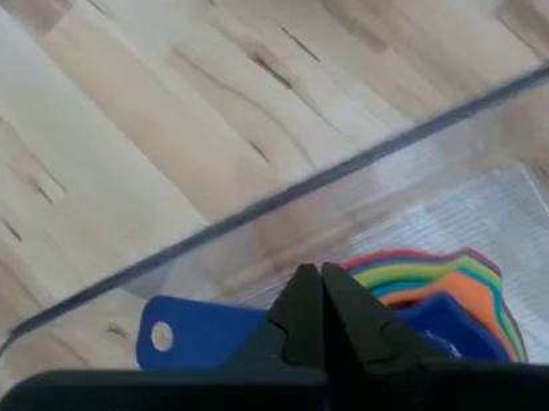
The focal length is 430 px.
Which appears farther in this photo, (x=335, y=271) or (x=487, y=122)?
(x=487, y=122)

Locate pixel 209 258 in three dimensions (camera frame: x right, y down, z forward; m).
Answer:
(-0.034, 0.027, 0.220)

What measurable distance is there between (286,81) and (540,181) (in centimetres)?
13.6

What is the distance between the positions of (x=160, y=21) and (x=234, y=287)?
0.503 feet

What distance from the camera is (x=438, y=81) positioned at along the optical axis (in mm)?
219

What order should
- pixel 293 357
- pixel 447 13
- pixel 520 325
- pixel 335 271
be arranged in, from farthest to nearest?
pixel 447 13, pixel 520 325, pixel 335 271, pixel 293 357

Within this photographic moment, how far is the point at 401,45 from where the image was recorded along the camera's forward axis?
223 millimetres

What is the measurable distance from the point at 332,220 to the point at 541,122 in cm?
11.4

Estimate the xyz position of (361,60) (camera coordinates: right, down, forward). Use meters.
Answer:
(0.046, -0.076, 0.225)

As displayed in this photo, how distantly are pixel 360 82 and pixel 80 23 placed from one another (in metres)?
0.164

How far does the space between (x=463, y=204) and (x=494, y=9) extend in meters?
0.103

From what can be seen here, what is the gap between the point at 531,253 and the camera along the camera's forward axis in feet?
0.669

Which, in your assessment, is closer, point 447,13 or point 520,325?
point 520,325

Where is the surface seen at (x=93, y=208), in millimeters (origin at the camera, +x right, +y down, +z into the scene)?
(-98, 2, 230)

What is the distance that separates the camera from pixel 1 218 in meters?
0.235

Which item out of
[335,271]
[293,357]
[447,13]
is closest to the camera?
[293,357]

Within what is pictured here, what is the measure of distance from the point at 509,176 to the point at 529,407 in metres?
0.202

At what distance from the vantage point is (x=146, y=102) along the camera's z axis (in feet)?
0.769

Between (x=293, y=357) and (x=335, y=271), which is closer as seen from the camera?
(x=293, y=357)

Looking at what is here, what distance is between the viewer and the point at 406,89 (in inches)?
8.67

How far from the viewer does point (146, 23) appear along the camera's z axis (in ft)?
0.789

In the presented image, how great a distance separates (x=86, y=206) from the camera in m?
0.230

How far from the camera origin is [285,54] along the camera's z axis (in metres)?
0.230
